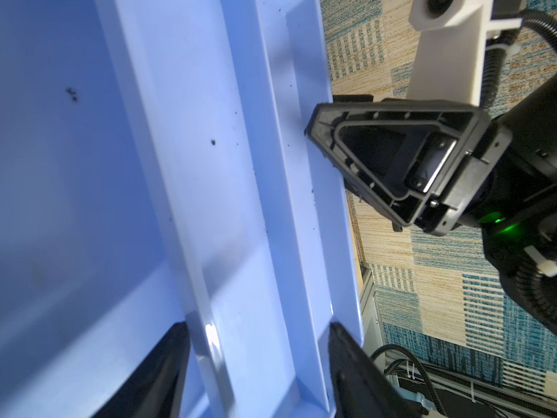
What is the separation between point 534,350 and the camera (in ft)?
1.760

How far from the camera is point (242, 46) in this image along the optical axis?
111mm

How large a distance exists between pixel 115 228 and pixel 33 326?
0.134 ft

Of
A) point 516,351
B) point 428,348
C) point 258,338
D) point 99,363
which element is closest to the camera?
point 99,363

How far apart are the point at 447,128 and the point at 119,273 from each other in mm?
171

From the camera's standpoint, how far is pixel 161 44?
0.268 ft

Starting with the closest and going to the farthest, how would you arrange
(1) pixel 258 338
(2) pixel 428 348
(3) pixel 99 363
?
(3) pixel 99 363 < (1) pixel 258 338 < (2) pixel 428 348

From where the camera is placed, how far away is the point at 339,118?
0.119 meters

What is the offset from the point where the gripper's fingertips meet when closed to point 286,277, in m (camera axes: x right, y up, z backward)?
(0.013, 0.012, -0.041)

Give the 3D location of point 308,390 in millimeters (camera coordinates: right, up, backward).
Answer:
(17, -103, -148)

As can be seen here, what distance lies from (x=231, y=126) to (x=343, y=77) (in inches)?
17.91

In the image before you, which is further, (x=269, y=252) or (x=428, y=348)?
(x=428, y=348)

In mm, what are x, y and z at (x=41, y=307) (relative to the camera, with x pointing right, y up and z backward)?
(-88, -34, -79)

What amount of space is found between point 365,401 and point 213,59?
0.130m

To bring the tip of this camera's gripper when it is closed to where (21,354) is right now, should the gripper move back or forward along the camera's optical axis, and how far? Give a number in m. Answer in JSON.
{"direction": "back", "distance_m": 0.020}

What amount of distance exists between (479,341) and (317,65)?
723mm

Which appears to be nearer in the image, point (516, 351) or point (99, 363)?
point (99, 363)

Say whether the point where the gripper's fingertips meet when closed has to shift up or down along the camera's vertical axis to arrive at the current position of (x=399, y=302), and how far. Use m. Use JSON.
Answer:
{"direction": "down", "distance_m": 0.181}

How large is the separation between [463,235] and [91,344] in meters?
0.601

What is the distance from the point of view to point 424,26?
0.489 feet

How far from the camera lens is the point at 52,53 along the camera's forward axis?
0.250ft

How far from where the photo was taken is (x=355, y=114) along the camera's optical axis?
0.120 metres

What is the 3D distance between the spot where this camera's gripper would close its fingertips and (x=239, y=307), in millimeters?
22

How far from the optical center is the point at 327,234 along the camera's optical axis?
0.167 m

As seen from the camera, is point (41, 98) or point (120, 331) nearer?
point (41, 98)

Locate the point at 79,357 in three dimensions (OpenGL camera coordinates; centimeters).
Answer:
(-8.1, -5.6, -8.8)

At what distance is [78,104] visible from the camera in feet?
0.273
